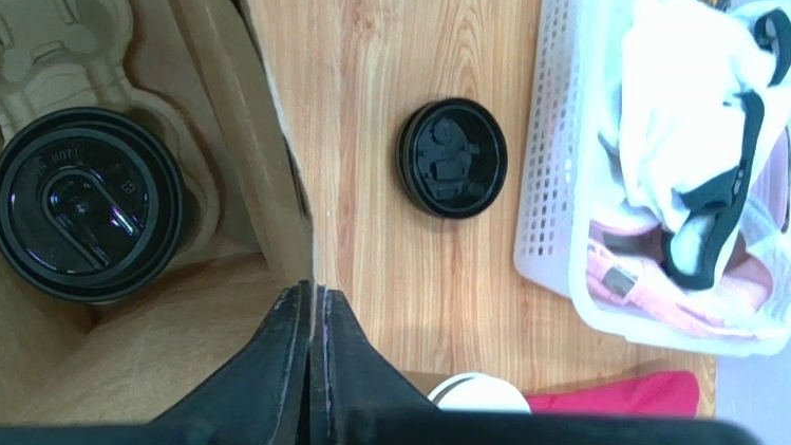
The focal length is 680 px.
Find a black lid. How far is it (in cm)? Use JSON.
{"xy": [451, 140], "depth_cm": 51.8}
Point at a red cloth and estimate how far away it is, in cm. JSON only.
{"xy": [658, 393], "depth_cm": 61.0}
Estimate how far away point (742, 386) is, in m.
0.665
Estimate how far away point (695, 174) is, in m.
0.533
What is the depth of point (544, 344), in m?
0.584
